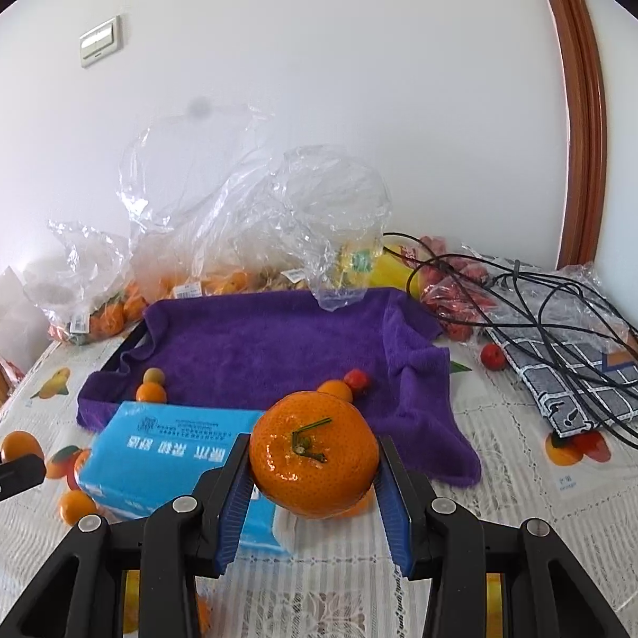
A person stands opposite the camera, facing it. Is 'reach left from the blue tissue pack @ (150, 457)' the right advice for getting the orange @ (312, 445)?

yes

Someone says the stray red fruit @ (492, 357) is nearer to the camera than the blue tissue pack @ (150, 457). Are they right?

no

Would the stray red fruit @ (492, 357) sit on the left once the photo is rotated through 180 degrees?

yes

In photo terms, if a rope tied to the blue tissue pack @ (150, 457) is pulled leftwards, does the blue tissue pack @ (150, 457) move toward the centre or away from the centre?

away from the centre

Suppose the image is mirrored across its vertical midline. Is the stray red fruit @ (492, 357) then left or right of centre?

left

